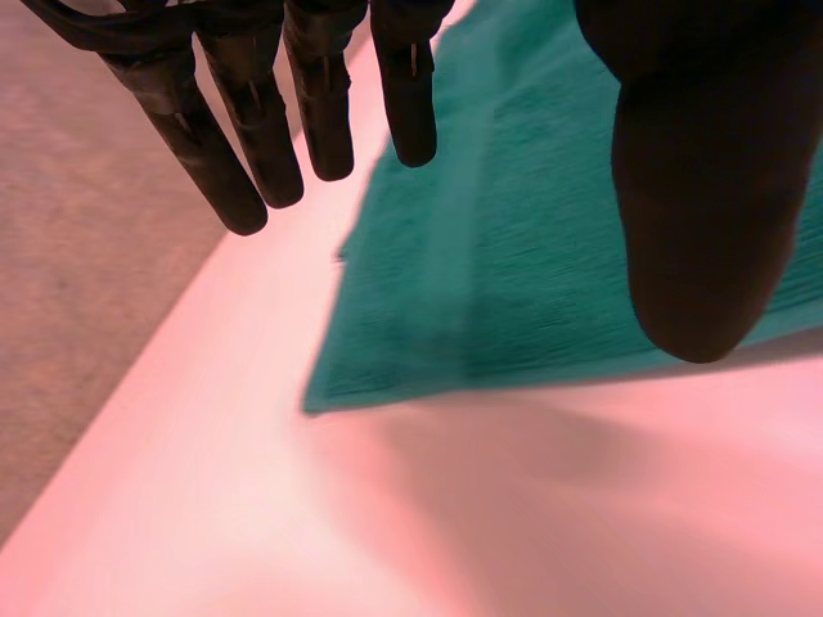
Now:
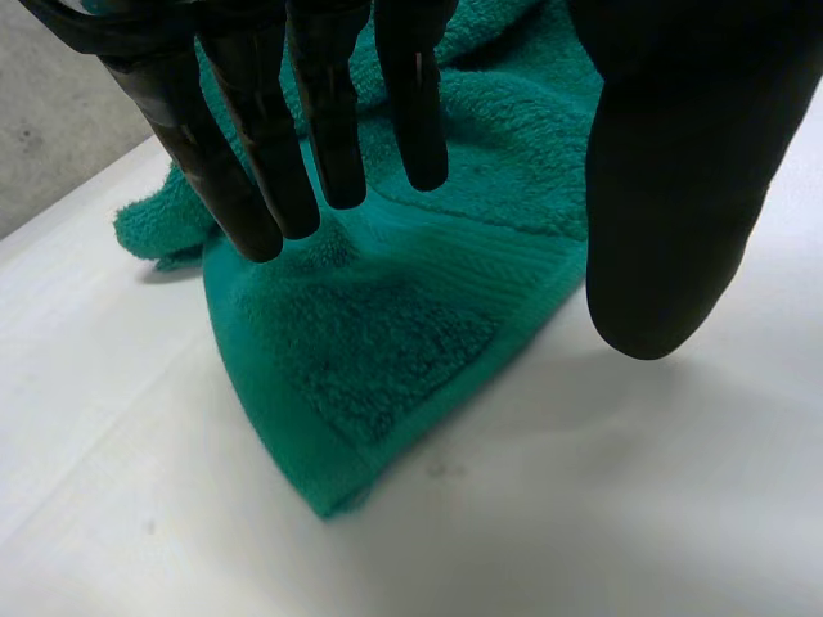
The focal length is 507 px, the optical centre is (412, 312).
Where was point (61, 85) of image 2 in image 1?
out of view
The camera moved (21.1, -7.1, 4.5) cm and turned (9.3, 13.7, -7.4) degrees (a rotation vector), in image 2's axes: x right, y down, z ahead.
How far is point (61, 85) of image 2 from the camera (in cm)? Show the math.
Match in image 1: out of view, so can't triangulate
Depth by eye ~ 63.6 cm
